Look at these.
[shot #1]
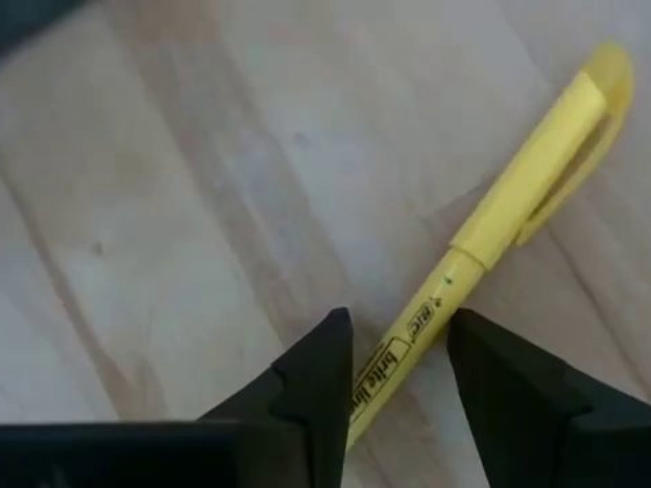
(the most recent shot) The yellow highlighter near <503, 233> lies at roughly 9.0 cm from the camera.
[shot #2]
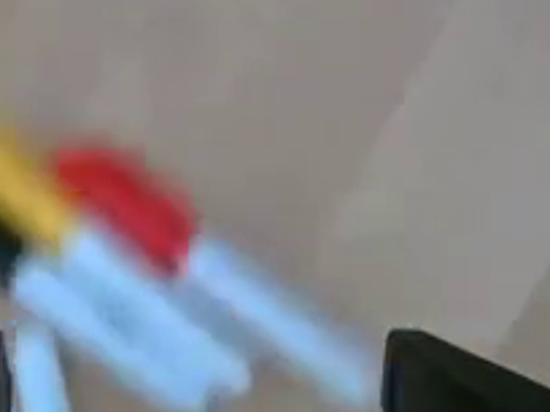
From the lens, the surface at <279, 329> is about 19.9 cm away.
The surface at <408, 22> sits 21.2 cm from the camera.
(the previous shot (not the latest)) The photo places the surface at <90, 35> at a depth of 11.5 cm.
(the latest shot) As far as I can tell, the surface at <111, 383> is 19.7 cm from the camera.
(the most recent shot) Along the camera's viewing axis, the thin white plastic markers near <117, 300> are 19.4 cm out.
